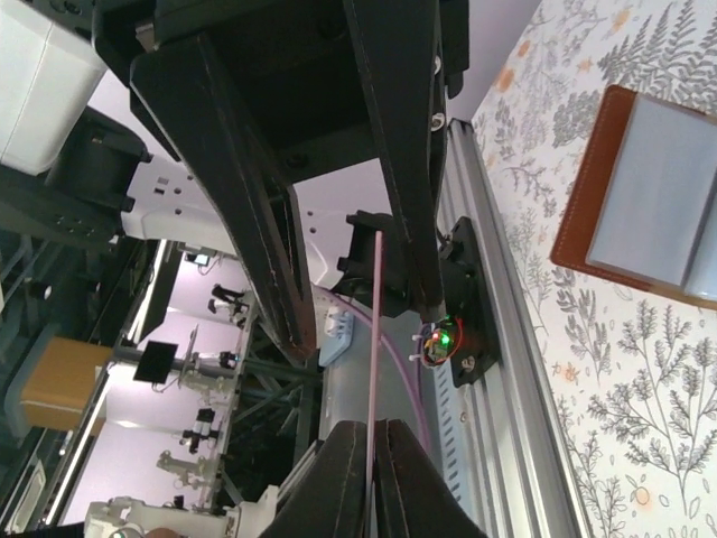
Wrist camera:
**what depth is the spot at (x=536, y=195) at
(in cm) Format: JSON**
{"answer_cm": 45.2}

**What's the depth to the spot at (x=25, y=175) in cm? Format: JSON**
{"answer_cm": 35.5}

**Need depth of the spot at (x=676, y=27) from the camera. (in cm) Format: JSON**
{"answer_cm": 33.6}

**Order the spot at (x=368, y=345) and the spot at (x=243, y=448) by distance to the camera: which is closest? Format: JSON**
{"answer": "spot at (x=368, y=345)"}

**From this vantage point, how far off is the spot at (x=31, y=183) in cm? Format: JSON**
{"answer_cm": 35.8}

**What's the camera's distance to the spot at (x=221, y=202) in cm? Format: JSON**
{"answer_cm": 11.0}

